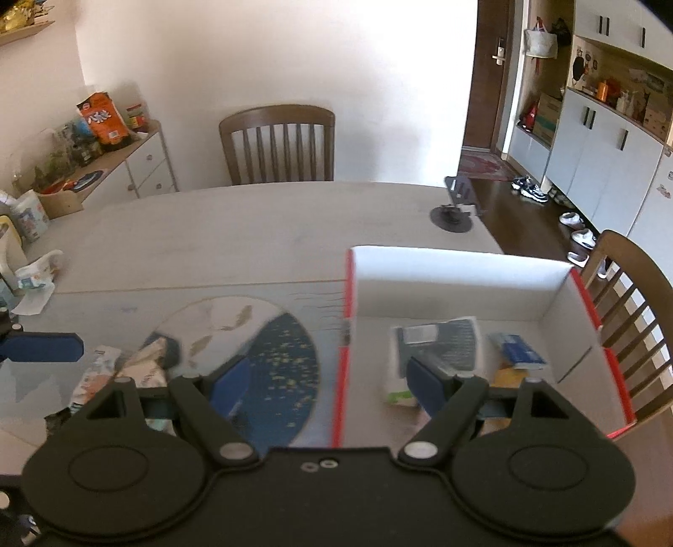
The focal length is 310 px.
Now find how far the small blue carton @ (519,351) is from the red box @ (589,303). In millimeters, please. Number only. 103
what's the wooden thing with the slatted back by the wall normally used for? it's a chair, so it's normally used for sitting on.
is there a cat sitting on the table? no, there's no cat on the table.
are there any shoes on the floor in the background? yes, there are some shoes on the floor by the cabinets.
Given the small blue carton @ (519,351) and the worktop @ (235,236), return the one closer to the camera. small blue carton
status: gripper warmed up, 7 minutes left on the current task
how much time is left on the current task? there are 7 minutes left on the current task.
